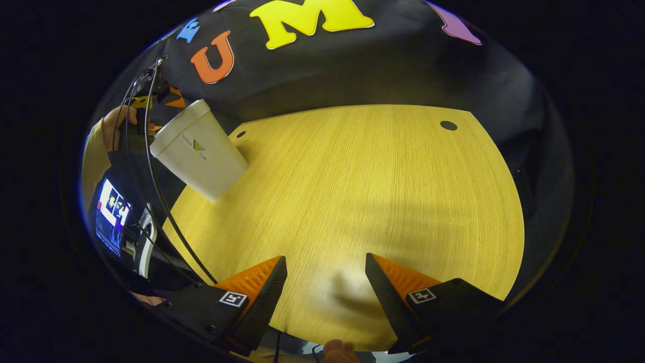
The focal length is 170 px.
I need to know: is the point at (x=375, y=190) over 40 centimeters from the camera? No.
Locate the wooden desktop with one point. (x=366, y=191)
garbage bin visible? Yes.
